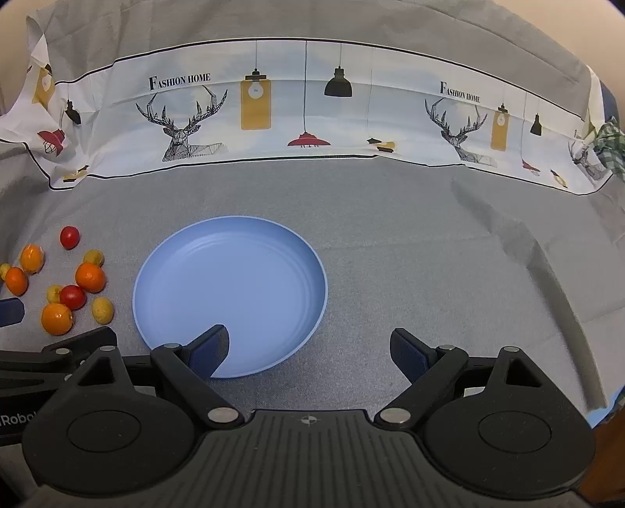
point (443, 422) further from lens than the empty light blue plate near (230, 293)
No

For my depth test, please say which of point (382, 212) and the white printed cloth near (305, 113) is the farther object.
white printed cloth near (305, 113)

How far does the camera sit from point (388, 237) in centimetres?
36.8

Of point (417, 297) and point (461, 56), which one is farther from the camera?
point (461, 56)

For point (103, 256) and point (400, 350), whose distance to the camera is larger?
point (103, 256)

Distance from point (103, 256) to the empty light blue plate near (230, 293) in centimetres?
18.2

